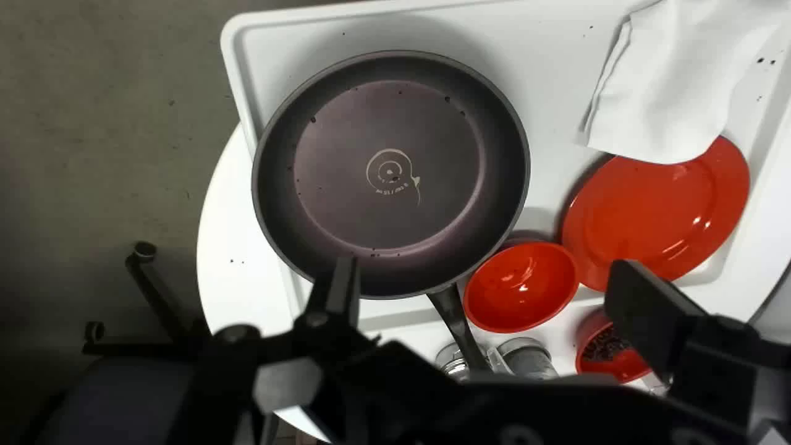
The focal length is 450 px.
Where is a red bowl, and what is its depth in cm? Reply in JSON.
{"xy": [521, 287], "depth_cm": 66.2}
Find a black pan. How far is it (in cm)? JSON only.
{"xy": [389, 179], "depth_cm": 56.4}
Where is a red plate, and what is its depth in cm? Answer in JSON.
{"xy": [654, 213], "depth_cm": 64.2}
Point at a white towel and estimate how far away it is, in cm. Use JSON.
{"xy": [673, 80], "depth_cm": 51.9}
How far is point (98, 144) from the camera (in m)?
1.24
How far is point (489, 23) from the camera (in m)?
0.49
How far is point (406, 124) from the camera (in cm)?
52.9
